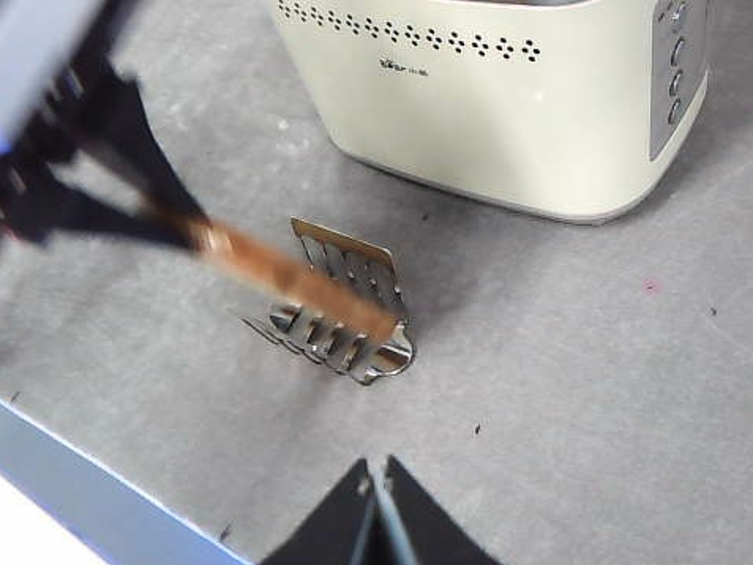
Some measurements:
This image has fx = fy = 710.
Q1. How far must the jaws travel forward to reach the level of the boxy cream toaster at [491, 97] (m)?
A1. The boxy cream toaster at [491, 97]: 0.294 metres.

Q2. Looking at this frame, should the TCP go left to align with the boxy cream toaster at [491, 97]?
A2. no

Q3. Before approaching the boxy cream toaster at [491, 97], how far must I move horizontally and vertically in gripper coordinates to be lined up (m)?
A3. It's 0.060 metres right and 0.055 metres up in the gripper's frame.

